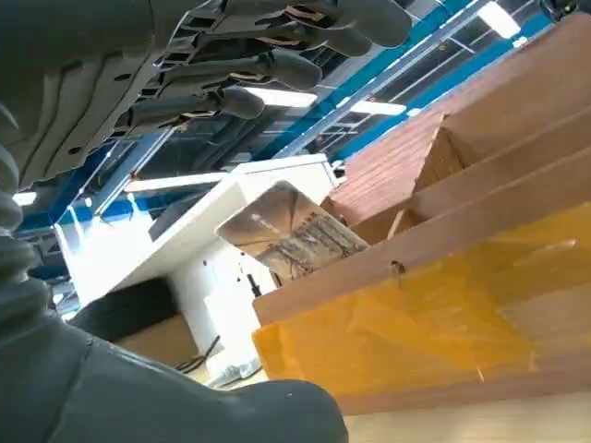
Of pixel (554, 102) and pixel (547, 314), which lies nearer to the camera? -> pixel (547, 314)
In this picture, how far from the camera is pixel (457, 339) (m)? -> 0.144 m
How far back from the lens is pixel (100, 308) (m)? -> 0.957 m
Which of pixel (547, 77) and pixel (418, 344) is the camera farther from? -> pixel (547, 77)
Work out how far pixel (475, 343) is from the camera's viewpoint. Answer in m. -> 0.140 m
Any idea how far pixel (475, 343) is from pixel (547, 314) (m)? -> 0.028 m
